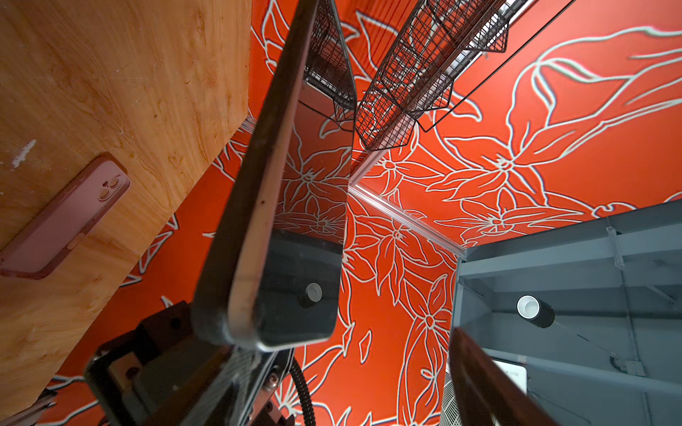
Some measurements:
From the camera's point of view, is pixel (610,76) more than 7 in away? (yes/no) yes
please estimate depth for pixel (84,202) 12 in
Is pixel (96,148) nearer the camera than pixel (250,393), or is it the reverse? pixel (250,393)
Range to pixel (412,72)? 19 in
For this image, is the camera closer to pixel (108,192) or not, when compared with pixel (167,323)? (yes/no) no
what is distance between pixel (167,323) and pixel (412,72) 21 in
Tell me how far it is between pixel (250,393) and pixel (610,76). 24 in
